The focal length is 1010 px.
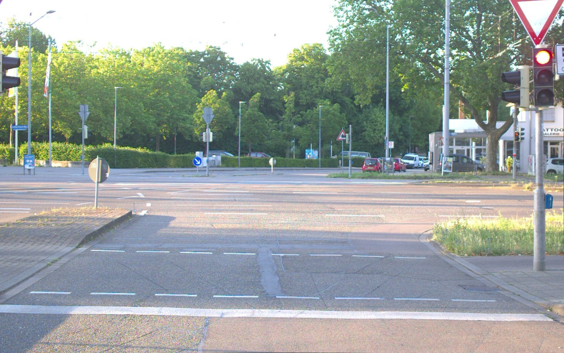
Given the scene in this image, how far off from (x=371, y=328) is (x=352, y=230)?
11.7 meters

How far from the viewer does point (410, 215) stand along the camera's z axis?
2568 cm

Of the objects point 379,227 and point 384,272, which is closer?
point 384,272

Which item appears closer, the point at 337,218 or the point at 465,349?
the point at 465,349

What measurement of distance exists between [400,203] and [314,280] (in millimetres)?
16699

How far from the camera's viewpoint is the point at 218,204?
2827cm

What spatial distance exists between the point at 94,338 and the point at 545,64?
197ft

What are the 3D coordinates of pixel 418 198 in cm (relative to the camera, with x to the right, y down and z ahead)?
(444, 80, 3226)

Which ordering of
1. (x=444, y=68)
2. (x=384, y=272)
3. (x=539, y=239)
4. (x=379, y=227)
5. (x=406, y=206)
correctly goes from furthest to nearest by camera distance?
1. (x=444, y=68)
2. (x=406, y=206)
3. (x=379, y=227)
4. (x=539, y=239)
5. (x=384, y=272)

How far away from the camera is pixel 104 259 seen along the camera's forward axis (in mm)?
14591

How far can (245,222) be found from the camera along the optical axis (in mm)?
22586

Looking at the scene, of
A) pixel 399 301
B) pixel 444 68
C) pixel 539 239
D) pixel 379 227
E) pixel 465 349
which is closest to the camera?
pixel 465 349

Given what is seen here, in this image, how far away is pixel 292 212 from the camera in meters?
25.8

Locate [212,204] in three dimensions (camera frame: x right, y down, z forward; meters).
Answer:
(-1.90, 0.87, 28.25)

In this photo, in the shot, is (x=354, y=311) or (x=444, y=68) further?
(x=444, y=68)

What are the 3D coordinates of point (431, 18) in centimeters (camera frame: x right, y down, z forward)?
(979, -991, 6500)

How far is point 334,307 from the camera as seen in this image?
35.9ft

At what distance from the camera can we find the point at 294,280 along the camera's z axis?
13.1 m

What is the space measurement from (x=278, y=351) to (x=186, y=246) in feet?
28.3

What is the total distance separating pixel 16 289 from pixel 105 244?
5338 millimetres

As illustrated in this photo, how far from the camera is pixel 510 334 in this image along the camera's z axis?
30.4ft

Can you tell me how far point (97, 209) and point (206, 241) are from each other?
265 inches

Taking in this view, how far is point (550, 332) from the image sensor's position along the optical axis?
9.40 metres
